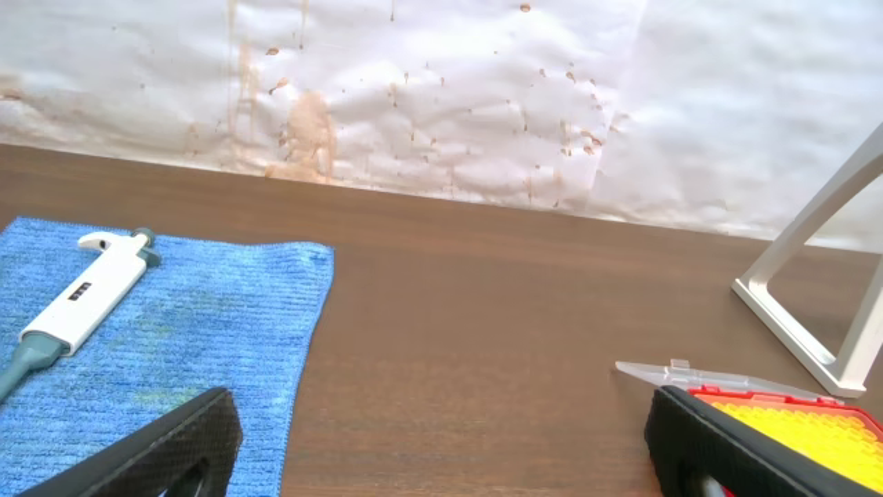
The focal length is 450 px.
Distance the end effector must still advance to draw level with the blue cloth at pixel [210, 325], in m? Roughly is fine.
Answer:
0.20 meters along the approach axis.
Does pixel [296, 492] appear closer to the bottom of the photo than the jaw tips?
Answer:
Yes.
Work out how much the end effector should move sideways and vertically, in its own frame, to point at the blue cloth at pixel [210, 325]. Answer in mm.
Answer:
The sideways and vertical offset from the gripper's axis to the blue cloth at pixel [210, 325] is 184 millimeters left and 130 millimeters down.
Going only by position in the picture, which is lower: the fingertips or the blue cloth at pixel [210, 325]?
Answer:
In the picture, the fingertips appear lower than the blue cloth at pixel [210, 325].
